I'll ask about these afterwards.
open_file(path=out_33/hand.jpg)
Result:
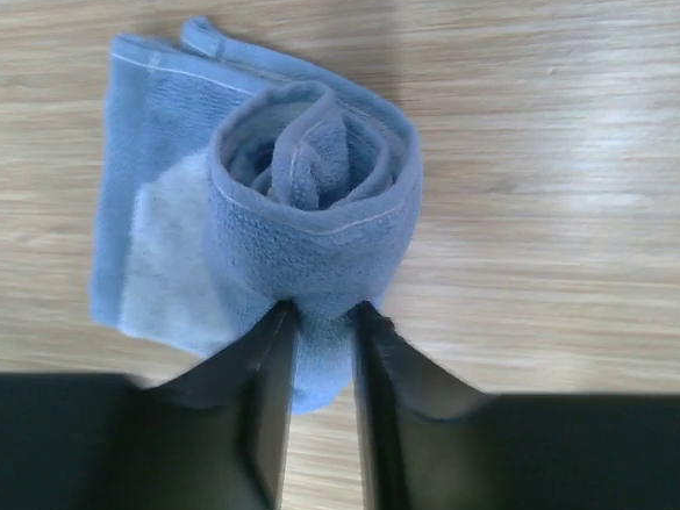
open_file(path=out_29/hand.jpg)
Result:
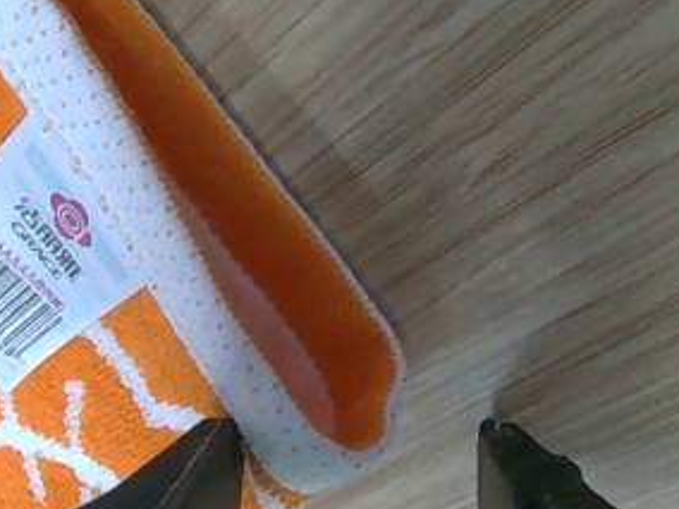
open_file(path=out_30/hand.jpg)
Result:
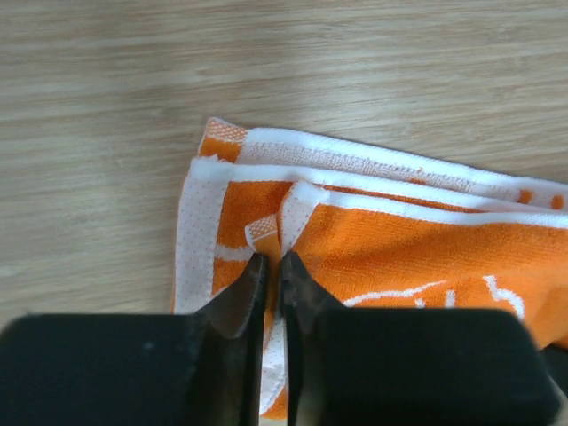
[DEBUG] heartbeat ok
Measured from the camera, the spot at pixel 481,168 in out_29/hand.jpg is 13.1 cm away.
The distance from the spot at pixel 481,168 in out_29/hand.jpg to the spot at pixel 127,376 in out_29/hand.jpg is 7.5 cm.
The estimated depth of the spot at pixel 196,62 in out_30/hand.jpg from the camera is 12.1 cm.
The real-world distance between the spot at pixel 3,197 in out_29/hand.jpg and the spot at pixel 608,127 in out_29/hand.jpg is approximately 9.9 cm.
